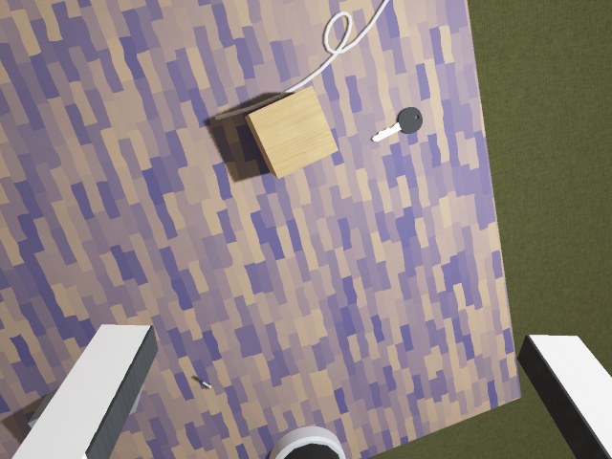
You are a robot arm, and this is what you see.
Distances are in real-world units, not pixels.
est. distance the spot at pixel (x=12, y=37) to the spot at pixel (x=525, y=98): 119.2 cm
the spot at pixel (x=376, y=373) camera depth: 48.2 cm
the cube at (x=292, y=132) depth from viewpoint: 34.3 cm
range to the bolt at (x=202, y=382): 43.6 cm
camera-nearest of the key at (x=404, y=123) and the spot at pixel (x=525, y=98): the key at (x=404, y=123)
the spot at pixel (x=12, y=37)-the spot at pixel (x=426, y=421) closer to camera: the spot at pixel (x=12, y=37)
nearer the camera, the spot at pixel (x=462, y=417) or the spot at pixel (x=103, y=265): the spot at pixel (x=103, y=265)
